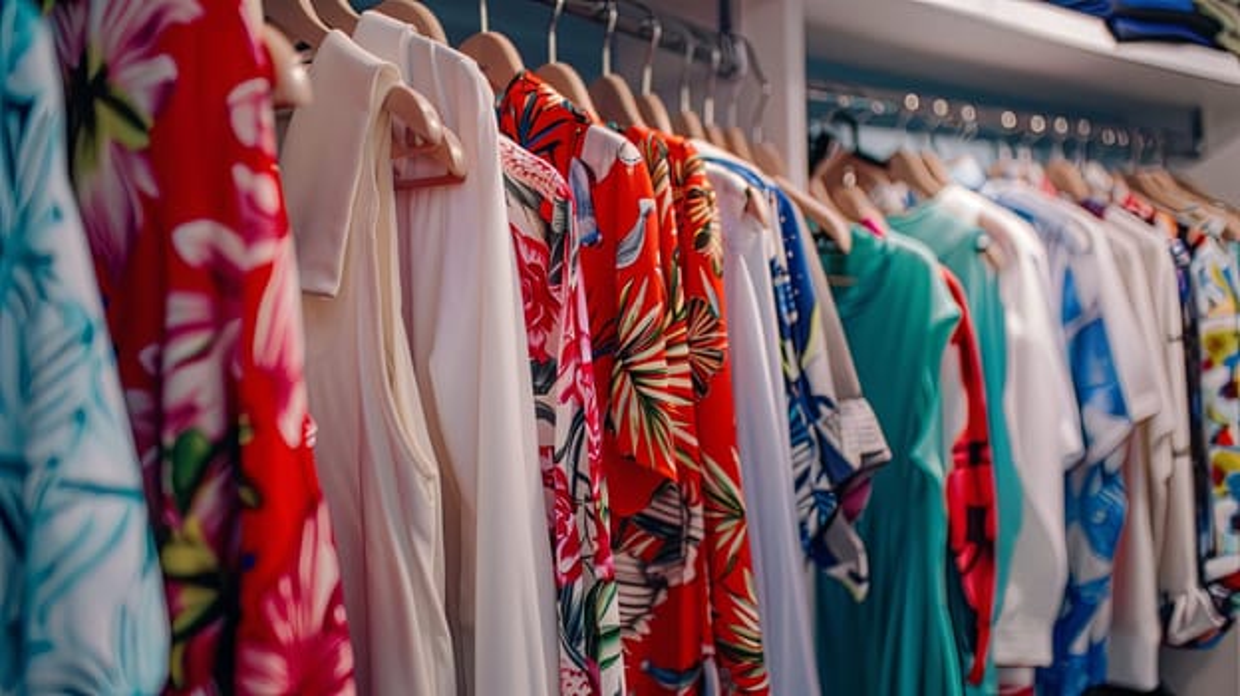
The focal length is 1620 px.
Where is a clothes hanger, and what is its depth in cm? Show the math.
Location: (756, 126)
Endpoints: (746, 38), (774, 175)
Size in pixels = √((774 − 746)² + (175 − 38)²) = 140 px
Real size ≈ 19.9 cm
Depth = focal length × real size / size in pixels = 1620 × 19.9 / 140 = 230.3 cm
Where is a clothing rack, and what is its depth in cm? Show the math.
Location: (990, 122)
Endpoints: (807, 98), (1193, 150)
Size in pixels = √((1193 − 807)² + (150 − 98)²) = 389 px
Real size ≈ 69.1 cm
Depth = focal length × real size / size in pixels = 1620 × 69.1 / 389 = 287.8 cm
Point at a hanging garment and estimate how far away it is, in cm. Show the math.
Location: (1032, 434)
Endpoints: (1008, 211), (1044, 665)
Size in pixels = √((1044 − 1008)² + (665 − 211)²) = 455 px
Real size ≈ 64.9 cm
Depth = focal length × real size / size in pixels = 1620 × 64.9 / 455 = 231.1 cm
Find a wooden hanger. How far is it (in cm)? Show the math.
Location: (424, 138)
Endpoints: (394, 86), (448, 183)
Size in pixels = √((448 − 394)² + (183 − 86)²) = 111 px
Real size ≈ 11.4 cm
Depth = focal length × real size / size in pixels = 1620 × 11.4 / 111 = 166.4 cm
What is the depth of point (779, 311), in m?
2.06
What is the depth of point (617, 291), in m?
1.89
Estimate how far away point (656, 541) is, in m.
1.91
